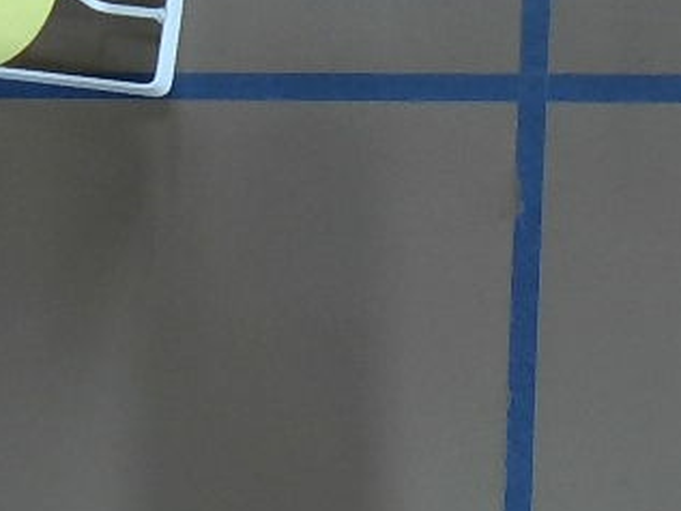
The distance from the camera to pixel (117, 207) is 369 mm.
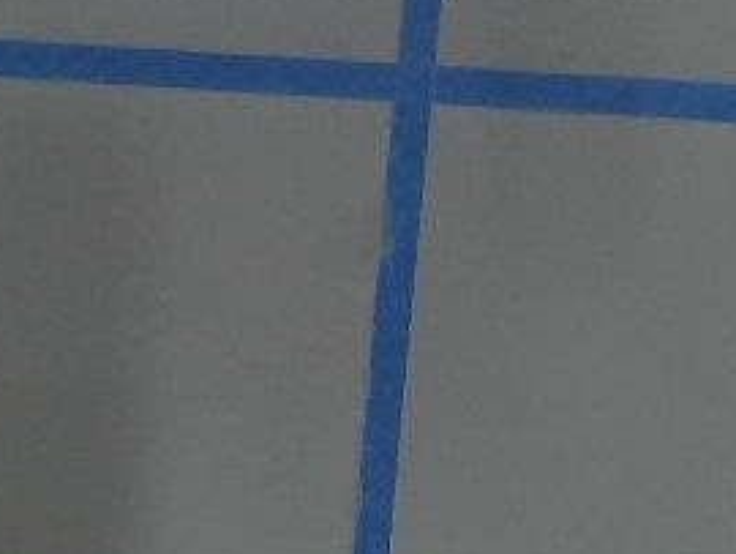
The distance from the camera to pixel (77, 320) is 330 mm.
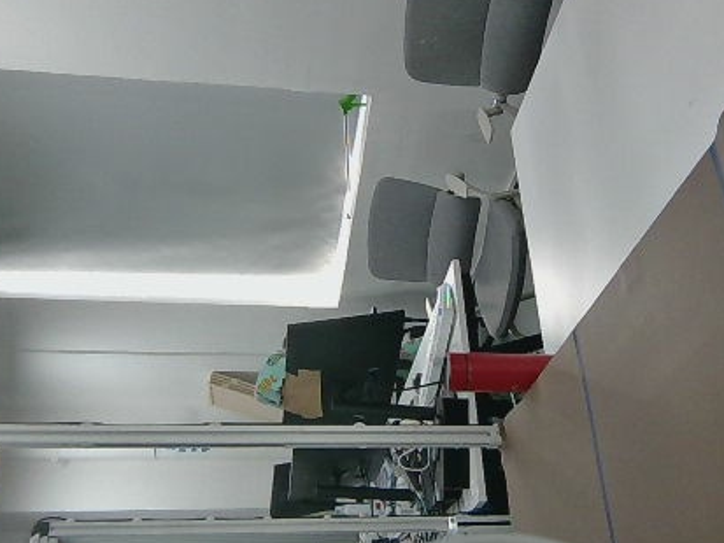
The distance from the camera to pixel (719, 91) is 935 mm.
